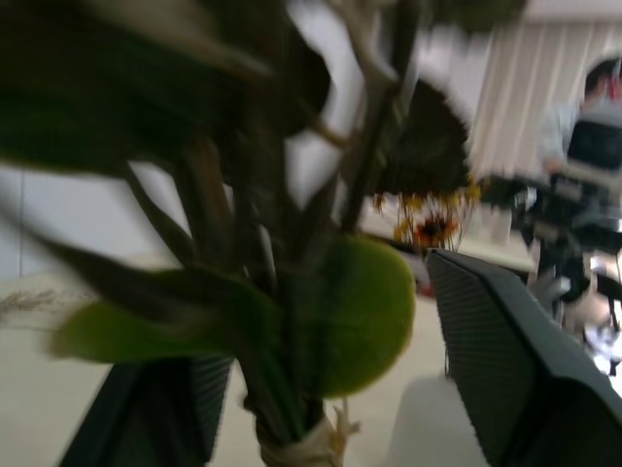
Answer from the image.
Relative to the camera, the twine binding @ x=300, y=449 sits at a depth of 3.4 inches.
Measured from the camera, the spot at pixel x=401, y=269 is 3.3 inches away.
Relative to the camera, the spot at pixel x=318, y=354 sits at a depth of 3.2 inches.
